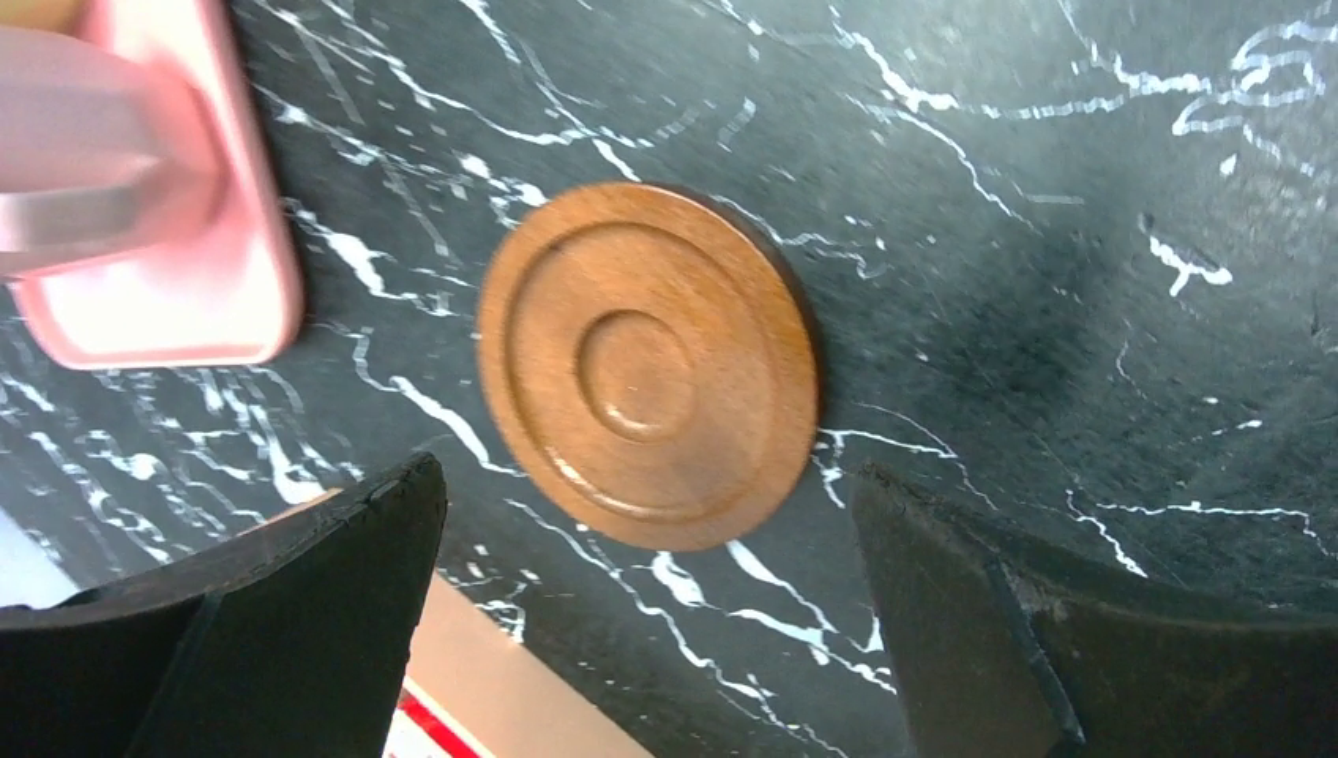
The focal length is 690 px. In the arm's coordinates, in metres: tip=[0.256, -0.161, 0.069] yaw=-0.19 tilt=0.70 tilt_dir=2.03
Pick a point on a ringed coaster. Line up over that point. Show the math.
Ringed coaster: pixel (647, 362)
Spot straight below the gripper: (723, 402)
Error right in the image ≈ -0.025 m
Error up in the image ≈ 0.007 m
Image right, in the arm's axes = (cos(yaw), sin(yaw)) = (cos(-0.19), sin(-0.19)) = (0.982, -0.189)
Image up, in the arm's axes = (-sin(yaw), cos(yaw)) = (0.189, 0.982)
Move = error right · image right + error up · image up = -0.025 · (0.982, -0.189) + 0.007 · (0.189, 0.982) = (-0.023, 0.012) m
Target = tip + move = (0.256, -0.161) + (-0.023, 0.012) = (0.233, -0.149) m
Distance to move = √((-0.023)² + 0.012²) = 0.026 m
Lined up before moving (within 0.02 m)? 0.026 ≥ 0.02, so no
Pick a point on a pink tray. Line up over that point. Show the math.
Pink tray: pixel (193, 303)
Spot straight below the gripper: (723, 402)
Error right in the image ≈ -0.254 m
Error up in the image ≈ 0.001 m
Image right, in the arm's axes = (cos(yaw), sin(yaw)) = (cos(-0.19), sin(-0.19)) = (0.982, -0.189)
Image up, in the arm's axes = (-sin(yaw), cos(yaw)) = (0.189, 0.982)
Move = error right · image right + error up · image up = -0.254 · (0.982, -0.189) + 0.001 · (0.189, 0.982) = (-0.249, 0.049) m
Target = tip + move = (0.256, -0.161) + (-0.249, 0.049) = (0.007, -0.112) m
Distance to move = √((-0.249)² + 0.049²) = 0.254 m
Lined up before moving (within 0.02 m)? 0.254 ≥ 0.02, so no
